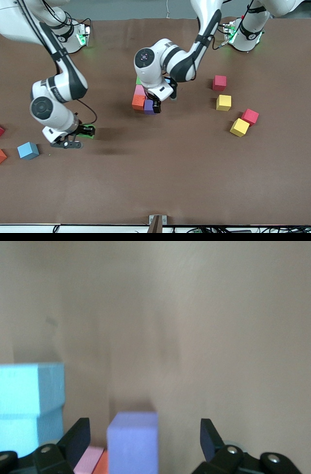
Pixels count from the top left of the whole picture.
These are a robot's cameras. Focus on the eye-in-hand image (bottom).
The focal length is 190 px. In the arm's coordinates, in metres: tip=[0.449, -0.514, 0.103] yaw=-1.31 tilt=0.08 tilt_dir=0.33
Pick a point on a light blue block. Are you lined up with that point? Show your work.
Light blue block: pixel (31, 403)
Where the gripper would land: (150, 401)
Gap right in the picture ≈ -0.139 m
Gap up in the picture ≈ 0.012 m
Picture right, in the arm's axes = (cos(yaw), sin(yaw)) = (cos(-1.31), sin(-1.31)) = (0.258, -0.966)
Picture up, in the arm's axes = (-sin(yaw), cos(yaw)) = (0.966, 0.258)
Move = gap right * picture right + gap up * picture up = -0.139 * (0.258, -0.966) + 0.012 * (0.966, 0.258) = (-0.024, 0.137) m
New position = tip + move = (0.449, -0.514) + (-0.024, 0.137) = (0.425, -0.377) m
Distance to move = sqrt((-0.024)^2 + 0.137^2) = 0.139 m
Lined up (within 0.02 m)? 0.139 >= 0.02, so no
